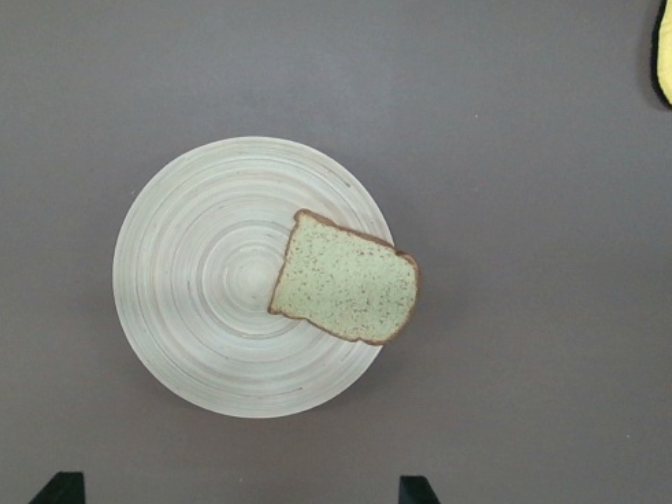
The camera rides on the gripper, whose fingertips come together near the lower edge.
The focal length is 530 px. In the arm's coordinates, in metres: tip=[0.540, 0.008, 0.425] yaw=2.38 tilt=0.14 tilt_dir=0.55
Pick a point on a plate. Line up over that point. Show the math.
Plate: at (208, 225)
Spot straight below the gripper: (282, 257)
Gap right in the image ≈ -0.078 m
Gap up in the image ≈ 0.034 m
Image right, in the arm's axes = (cos(yaw), sin(yaw)) = (cos(2.38), sin(2.38)) = (-0.724, 0.690)
Image up, in the arm's axes = (-sin(yaw), cos(yaw)) = (-0.690, -0.724)
Move = gap right × image right + gap up × image up = -0.078 × (-0.724, 0.690) + 0.034 × (-0.690, -0.724) = (0.033, -0.078) m
Target = tip + move = (0.540, 0.008) + (0.033, -0.078) = (0.573, -0.070) m
Distance to move = √(0.033² + (-0.078)²) = 0.085 m
Lined up before moving (within 0.02 m)? 0.085 ≥ 0.02, so no
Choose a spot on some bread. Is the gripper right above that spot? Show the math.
Bread: at (345, 280)
Spot straight below the gripper: (282, 257)
Gap right in the image ≈ 0.065 m
Gap up in the image ≈ -0.020 m
Image right, in the arm's axes = (cos(yaw), sin(yaw)) = (cos(2.38), sin(2.38)) = (-0.724, 0.690)
Image up, in the arm's axes = (-sin(yaw), cos(yaw)) = (-0.690, -0.724)
Move = gap right × image right + gap up × image up = 0.065 × (-0.724, 0.690) + (-0.020) × (-0.690, -0.724) = (-0.033, 0.059) m
Target = tip + move = (0.540, 0.008) + (-0.033, 0.059) = (0.507, 0.067) m
Distance to move = √((-0.033)² + 0.059²) = 0.068 m
Lined up (within 0.02 m)? 0.068 ≥ 0.02, so no
